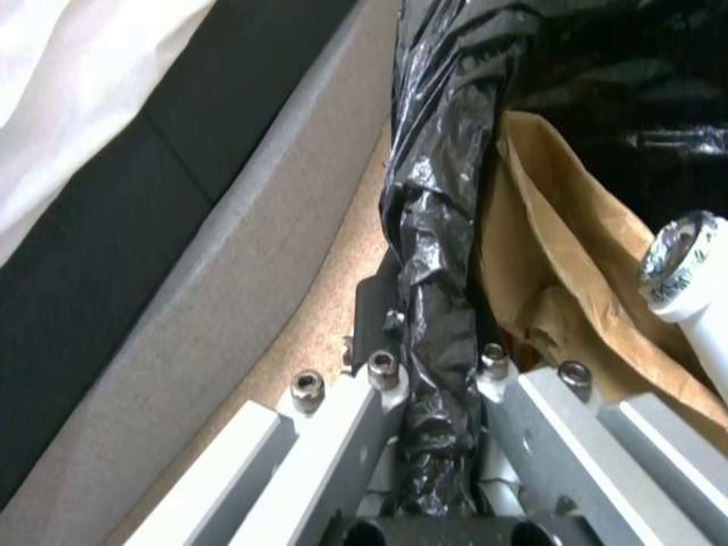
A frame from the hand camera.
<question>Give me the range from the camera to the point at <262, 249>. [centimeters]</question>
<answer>48.8</answer>
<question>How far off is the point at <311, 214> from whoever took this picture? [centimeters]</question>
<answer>54.3</answer>
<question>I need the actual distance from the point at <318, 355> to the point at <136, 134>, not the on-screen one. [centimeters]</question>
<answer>31.0</answer>
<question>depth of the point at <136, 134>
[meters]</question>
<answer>0.366</answer>
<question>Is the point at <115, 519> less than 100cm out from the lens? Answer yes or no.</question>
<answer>Yes.</answer>
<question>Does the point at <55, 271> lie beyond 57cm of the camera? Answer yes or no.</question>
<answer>No.</answer>
